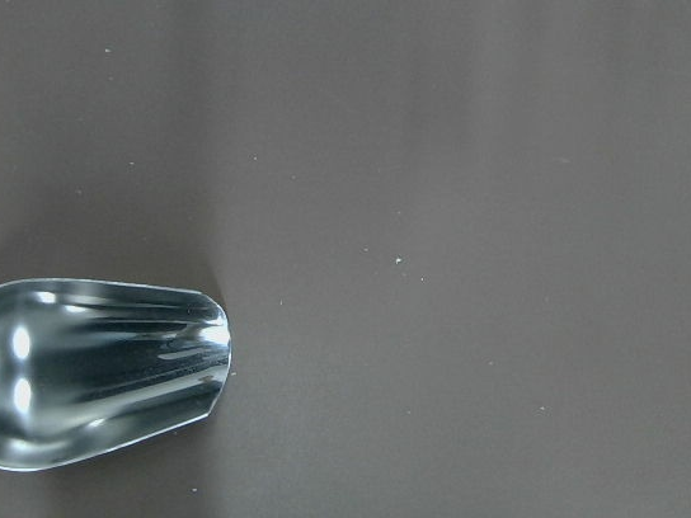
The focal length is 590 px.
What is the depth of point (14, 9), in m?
0.328
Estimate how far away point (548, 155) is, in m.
0.337
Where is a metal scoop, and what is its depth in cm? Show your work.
Position in the image: (74, 371)
Opposite edges: (55, 279), (55, 466)
Apparent span = 466 - 279 = 187 px
True span: about 9.7 cm
Depth = focal length * true span / apparent span = 590 * 9.7 / 187 = 30.6 cm
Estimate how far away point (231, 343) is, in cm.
33.8
